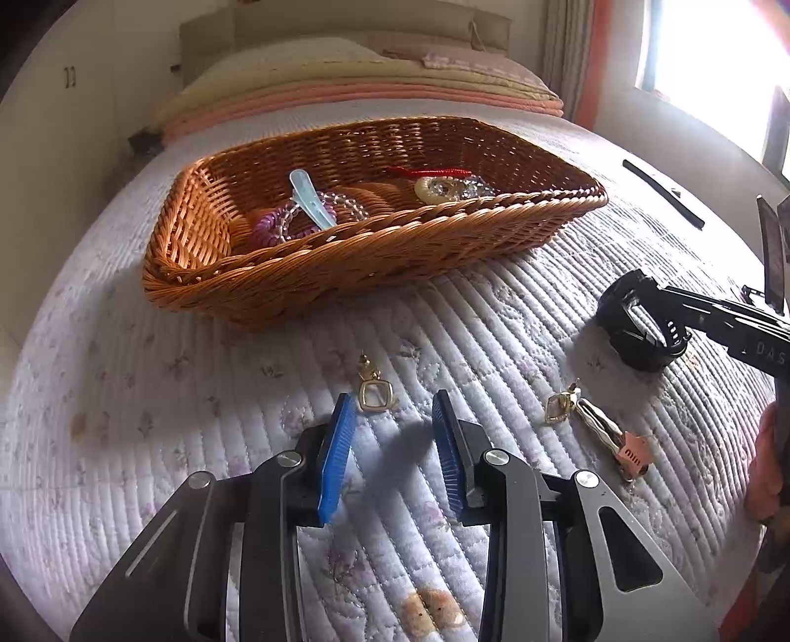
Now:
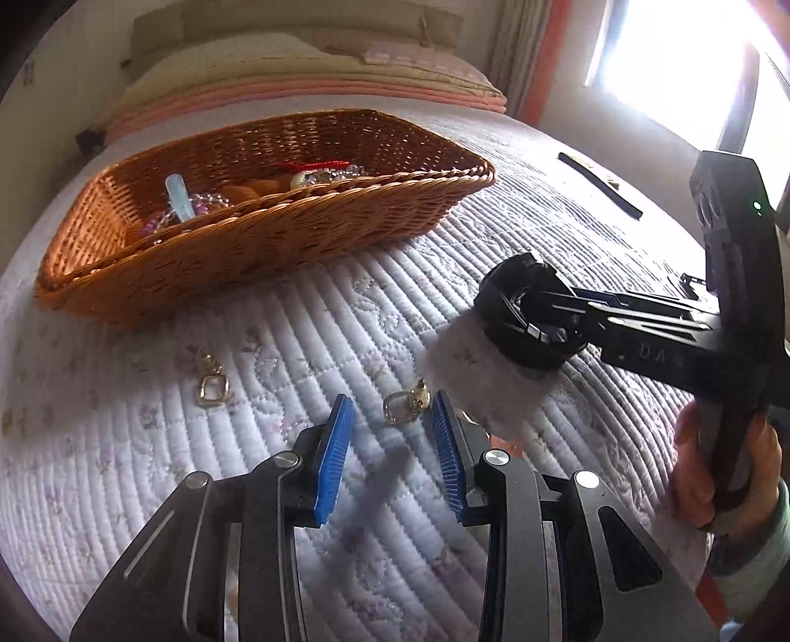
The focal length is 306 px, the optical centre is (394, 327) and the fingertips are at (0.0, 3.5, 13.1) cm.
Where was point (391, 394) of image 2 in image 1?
[550, 397]
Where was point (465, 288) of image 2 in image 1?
[583, 299]
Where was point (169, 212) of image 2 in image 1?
[291, 209]
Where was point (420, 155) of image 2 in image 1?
[529, 168]
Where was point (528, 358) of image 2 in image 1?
[646, 363]
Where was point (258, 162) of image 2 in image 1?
[368, 164]
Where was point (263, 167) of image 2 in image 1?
[372, 169]
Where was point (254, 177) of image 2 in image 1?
[364, 178]
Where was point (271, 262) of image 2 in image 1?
[414, 268]
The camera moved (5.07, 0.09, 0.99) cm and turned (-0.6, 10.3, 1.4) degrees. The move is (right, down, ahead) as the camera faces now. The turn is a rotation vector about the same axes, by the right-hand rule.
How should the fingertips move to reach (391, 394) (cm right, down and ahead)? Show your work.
Same point in image 1: (550, 397)
Lens distortion: too large to triangulate
Depth by eye: about 13.4 cm
Right of the camera = (x - centre x) * depth / focal length = (391 - 394) * 13.4 / 306 = -0.1 cm
Down from the camera = (y - centre y) * depth / focal length = (394 - 327) * 13.4 / 306 = 2.9 cm
Offset = (right, down, depth) - fingertips = (-0.1, 2.9, 13.4) - (0.0, 3.5, 13.1) = (-0.1, -0.6, 0.3) cm
Would closing now pinch that exact spot? yes
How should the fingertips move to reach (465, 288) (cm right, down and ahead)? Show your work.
Same point in image 1: (583, 299)
Lens distortion: too large to triangulate
Depth by eye: about 19.0 cm
Right of the camera = (x - centre x) * depth / focal length = (465 - 394) * 19.0 / 306 = 4.4 cm
Down from the camera = (y - centre y) * depth / focal length = (288 - 327) * 19.0 / 306 = -2.4 cm
Offset = (right, down, depth) - fingertips = (4.4, -2.4, 19.0) - (0.0, 3.5, 13.1) = (4.4, -5.9, 5.9) cm
Would closing now pinch that exact spot? no
